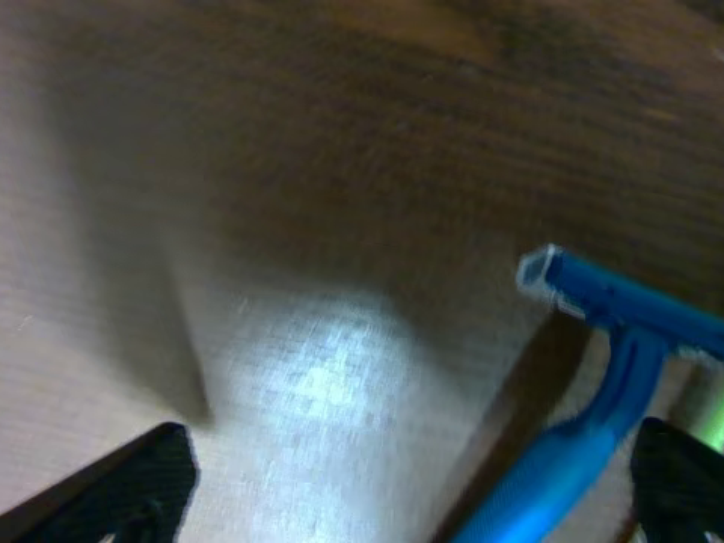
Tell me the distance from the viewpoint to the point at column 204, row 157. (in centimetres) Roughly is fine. 8 centimetres
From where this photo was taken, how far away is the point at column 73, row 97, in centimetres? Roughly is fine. 8 centimetres
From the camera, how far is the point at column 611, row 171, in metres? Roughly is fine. 0.08 metres
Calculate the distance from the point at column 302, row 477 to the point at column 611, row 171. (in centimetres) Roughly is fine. 9 centimetres
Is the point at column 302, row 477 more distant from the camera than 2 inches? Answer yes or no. yes
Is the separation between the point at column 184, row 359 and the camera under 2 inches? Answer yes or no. no
